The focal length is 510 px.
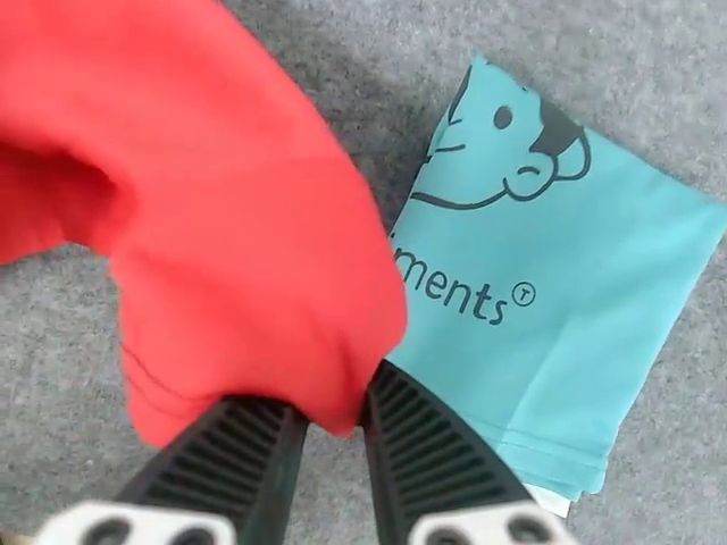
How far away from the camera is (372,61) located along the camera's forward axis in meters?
0.256

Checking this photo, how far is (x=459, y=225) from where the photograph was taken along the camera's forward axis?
0.235m

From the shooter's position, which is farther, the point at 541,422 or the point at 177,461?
the point at 541,422

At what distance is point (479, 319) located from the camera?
0.786 ft

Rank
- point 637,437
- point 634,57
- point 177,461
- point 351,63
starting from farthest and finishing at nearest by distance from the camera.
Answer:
point 637,437, point 634,57, point 351,63, point 177,461

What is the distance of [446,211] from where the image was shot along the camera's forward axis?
0.231 meters

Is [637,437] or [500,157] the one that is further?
[637,437]

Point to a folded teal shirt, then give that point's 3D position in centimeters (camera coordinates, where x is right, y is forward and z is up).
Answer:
(567,295), at (9.2, 24.5, -1.1)

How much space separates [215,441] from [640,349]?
223mm

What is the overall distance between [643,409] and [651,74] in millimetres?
205

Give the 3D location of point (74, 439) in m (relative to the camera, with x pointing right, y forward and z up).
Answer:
(-0.143, 0.244, -0.079)

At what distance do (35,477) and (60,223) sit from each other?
0.411 feet

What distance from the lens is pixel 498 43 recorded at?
0.271 m

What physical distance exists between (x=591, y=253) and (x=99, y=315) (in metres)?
0.236

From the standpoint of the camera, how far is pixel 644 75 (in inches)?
11.69

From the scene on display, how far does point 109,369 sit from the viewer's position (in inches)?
9.60

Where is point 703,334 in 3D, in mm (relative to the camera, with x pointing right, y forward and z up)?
(214, 334, -40)

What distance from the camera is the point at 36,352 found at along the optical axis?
23.5cm
